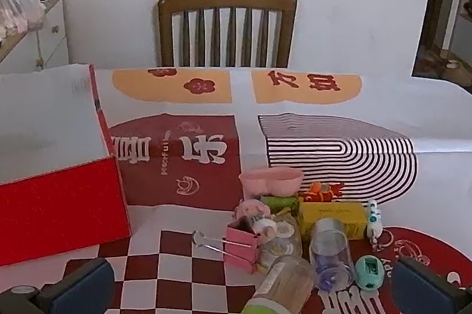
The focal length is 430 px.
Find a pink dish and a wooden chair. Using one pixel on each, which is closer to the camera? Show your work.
Pink dish: at (271, 180), depth ~ 48.0 cm
Wooden chair: at (227, 24), depth ~ 137.5 cm
Comparison: 48.0 < 137.5
Answer: pink dish
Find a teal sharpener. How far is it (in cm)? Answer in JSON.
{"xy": [368, 272], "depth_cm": 39.9}
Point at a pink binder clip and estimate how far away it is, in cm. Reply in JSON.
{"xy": [241, 243], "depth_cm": 39.4}
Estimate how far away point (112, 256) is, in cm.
40.2
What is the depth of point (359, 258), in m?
0.428
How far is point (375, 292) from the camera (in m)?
0.394
